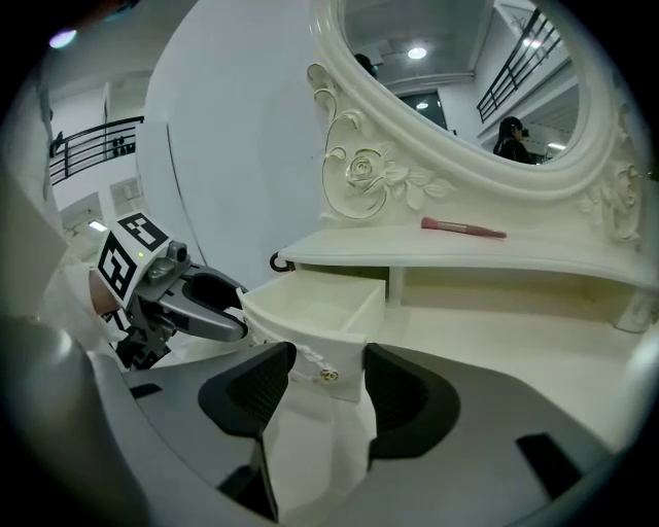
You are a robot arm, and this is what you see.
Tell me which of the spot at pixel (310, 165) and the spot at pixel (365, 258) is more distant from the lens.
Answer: the spot at pixel (310, 165)
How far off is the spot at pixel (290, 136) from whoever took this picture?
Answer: roughly 29 cm
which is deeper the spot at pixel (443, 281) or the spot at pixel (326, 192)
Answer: the spot at pixel (326, 192)
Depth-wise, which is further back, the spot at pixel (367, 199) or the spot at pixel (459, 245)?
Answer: the spot at pixel (367, 199)
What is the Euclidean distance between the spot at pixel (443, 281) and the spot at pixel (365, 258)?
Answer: roughly 17 cm
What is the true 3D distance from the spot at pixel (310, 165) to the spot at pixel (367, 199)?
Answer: roughly 16 cm
